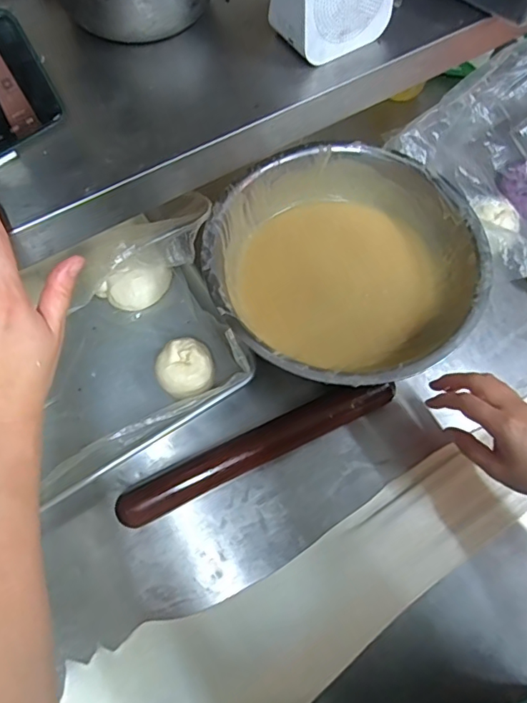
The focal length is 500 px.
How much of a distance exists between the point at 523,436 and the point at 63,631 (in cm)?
47.9

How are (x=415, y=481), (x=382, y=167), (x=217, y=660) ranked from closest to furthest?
(x=217, y=660), (x=415, y=481), (x=382, y=167)

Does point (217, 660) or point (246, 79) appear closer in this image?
point (246, 79)

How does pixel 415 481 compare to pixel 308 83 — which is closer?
pixel 308 83

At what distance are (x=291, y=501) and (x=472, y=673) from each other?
23.1 cm

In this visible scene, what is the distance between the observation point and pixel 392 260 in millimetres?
647

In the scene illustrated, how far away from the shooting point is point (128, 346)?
63.4 cm

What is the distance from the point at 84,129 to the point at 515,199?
1.849 ft

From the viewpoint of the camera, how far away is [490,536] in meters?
0.541

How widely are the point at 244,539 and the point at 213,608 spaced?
7.2 centimetres

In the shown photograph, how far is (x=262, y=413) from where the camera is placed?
0.607 m

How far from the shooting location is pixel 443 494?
0.552 metres

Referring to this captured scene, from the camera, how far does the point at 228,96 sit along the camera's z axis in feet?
1.355

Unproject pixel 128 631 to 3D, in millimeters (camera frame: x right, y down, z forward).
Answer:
(-133, 275, 519)

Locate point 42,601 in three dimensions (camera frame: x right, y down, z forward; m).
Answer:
(-0.127, 0.143, 0.302)

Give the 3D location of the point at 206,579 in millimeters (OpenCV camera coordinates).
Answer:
(-59, 235, 540)

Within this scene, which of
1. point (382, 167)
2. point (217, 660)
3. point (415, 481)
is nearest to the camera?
point (217, 660)

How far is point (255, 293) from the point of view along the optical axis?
63.9 centimetres

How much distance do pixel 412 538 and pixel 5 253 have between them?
1.519 feet

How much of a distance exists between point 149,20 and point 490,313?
1.676ft

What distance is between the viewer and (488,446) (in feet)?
1.579

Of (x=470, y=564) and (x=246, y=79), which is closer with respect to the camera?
(x=246, y=79)

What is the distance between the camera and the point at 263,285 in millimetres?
642
